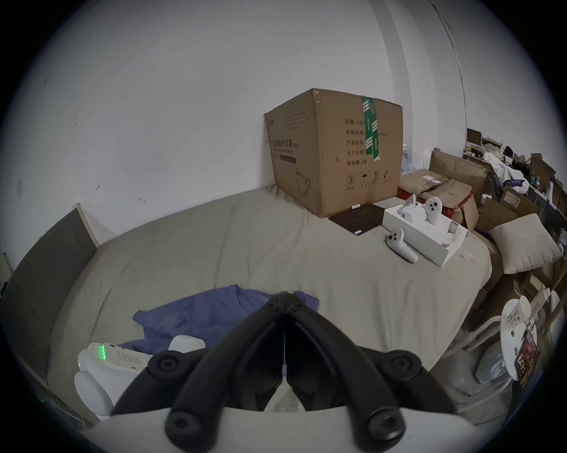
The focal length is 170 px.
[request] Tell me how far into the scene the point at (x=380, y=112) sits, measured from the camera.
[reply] Approximately 0.530 m.
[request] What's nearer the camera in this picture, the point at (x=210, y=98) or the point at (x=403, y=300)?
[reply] The point at (x=403, y=300), I think.
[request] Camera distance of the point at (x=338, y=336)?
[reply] It's about 0.061 m away.
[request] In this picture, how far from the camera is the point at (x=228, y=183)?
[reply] About 1.045 m from the camera.
